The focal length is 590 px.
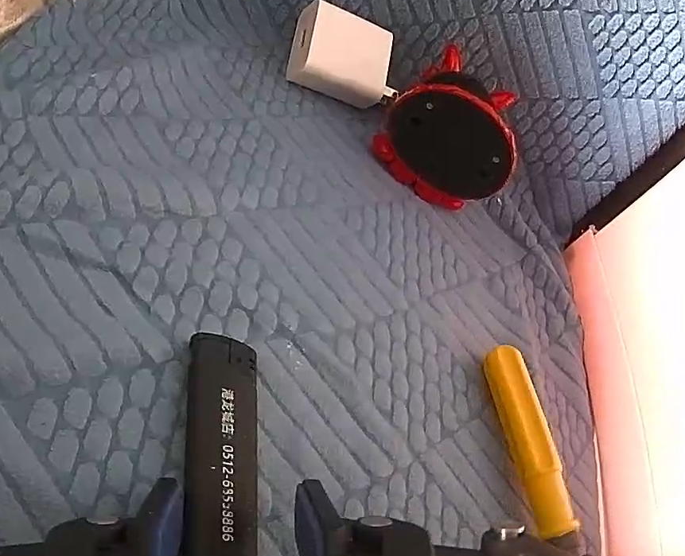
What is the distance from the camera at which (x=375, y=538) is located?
0.102 m

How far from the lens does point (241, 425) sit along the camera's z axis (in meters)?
0.182

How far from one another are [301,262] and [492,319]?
116mm

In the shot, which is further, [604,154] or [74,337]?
[604,154]

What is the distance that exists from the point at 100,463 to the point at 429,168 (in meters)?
0.233

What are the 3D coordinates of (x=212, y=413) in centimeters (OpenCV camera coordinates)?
(-4.0, 4.2, 17.9)

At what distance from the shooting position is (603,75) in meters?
0.337

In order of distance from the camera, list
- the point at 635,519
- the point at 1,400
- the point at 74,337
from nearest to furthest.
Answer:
the point at 1,400 < the point at 74,337 < the point at 635,519

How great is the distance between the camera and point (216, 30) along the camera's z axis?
0.317m

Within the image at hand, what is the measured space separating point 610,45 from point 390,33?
0.454ft

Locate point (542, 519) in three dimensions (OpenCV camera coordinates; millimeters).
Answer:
(90, 100, 234)

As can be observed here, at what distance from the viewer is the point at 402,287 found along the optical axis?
28.2 centimetres

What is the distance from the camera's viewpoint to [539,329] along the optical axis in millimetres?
331

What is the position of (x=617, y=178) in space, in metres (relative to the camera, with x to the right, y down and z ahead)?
(0.189, -0.072, 0.374)

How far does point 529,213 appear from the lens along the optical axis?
395 millimetres

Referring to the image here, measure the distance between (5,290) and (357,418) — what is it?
13.4 cm

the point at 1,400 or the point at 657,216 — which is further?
the point at 657,216

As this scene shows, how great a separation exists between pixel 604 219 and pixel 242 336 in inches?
11.33

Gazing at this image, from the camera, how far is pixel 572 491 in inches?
10.80

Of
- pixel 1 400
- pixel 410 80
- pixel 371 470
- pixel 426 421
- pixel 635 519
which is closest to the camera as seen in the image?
pixel 1 400

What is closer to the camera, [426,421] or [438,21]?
[426,421]

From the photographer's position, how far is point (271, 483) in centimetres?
18.5

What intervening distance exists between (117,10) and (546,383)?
301 mm
